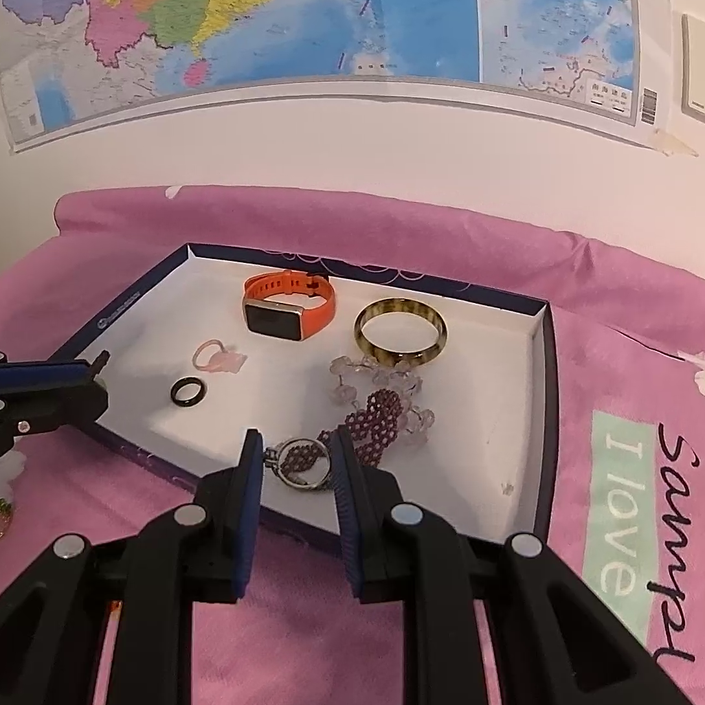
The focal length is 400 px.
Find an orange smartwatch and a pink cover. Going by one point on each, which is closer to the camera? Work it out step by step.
Orange smartwatch: pixel (283, 320), depth ≈ 26.0 cm
Pink cover: pixel (300, 660), depth ≈ 12.2 cm
Depths: 12.2 < 26.0
Closer to the camera: pink cover
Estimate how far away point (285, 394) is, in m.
0.232
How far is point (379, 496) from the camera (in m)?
0.089
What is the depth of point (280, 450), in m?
0.203
